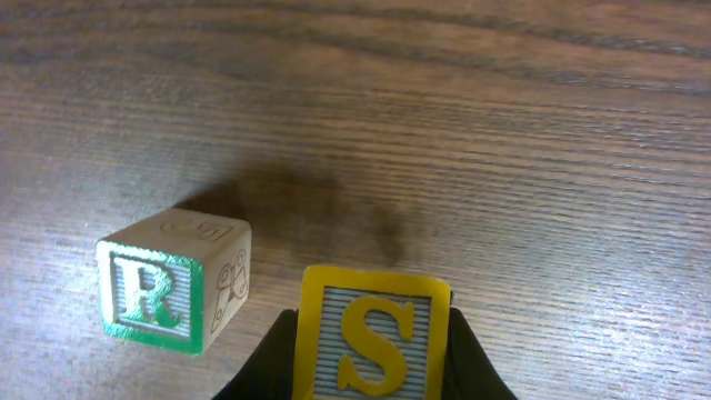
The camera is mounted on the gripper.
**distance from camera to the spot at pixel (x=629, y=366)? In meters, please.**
0.11

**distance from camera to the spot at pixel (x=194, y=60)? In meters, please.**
0.11

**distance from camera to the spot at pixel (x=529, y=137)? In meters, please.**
0.10

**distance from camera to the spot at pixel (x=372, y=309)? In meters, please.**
0.07

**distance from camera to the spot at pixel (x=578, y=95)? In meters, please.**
0.10

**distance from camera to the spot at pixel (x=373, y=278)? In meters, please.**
0.07

